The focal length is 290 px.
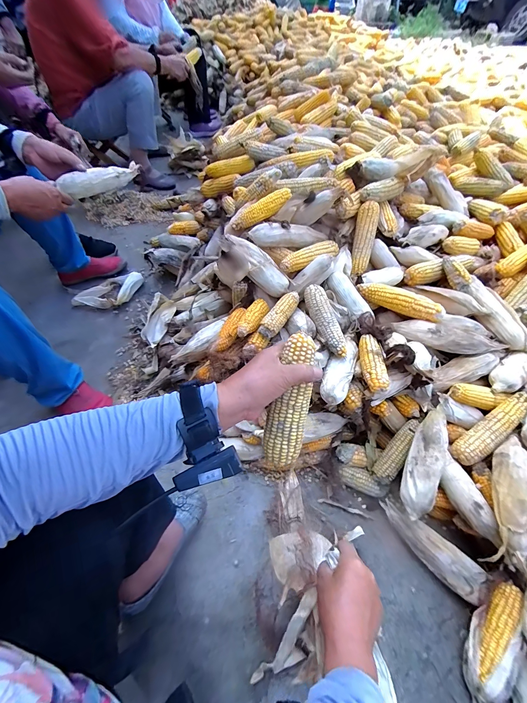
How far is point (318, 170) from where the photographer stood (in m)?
0.84

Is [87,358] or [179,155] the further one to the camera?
[179,155]

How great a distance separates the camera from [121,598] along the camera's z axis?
49.3cm

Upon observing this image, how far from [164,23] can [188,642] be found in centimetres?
279.4

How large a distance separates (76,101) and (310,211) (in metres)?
1.17

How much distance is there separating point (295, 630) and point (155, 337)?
2.206 feet

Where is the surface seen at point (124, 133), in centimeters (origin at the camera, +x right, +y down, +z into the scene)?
(-66.2, -103.7, 140.2)

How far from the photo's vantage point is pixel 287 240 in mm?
745

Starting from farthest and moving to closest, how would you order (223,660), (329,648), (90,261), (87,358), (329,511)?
(90,261) > (87,358) > (329,511) > (223,660) > (329,648)

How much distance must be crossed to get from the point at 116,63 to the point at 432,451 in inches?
70.14

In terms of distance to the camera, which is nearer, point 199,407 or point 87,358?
point 199,407

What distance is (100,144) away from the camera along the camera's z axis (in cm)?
145.7

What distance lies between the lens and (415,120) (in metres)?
1.42

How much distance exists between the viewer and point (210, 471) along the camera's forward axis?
1.002ft

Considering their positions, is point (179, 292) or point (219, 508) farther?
point (179, 292)

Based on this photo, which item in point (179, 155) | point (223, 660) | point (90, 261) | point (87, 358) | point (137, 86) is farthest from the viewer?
point (179, 155)

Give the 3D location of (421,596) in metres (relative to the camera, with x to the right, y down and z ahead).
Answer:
(0.313, 0.486, 0.585)

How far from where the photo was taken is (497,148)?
1.21m

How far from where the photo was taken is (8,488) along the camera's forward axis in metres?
0.23

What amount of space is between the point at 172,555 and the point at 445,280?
0.88m

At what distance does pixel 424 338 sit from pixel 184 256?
782 mm

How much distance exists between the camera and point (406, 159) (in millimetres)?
830

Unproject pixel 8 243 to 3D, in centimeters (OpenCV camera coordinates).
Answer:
(-93.4, -39.7, 108.0)
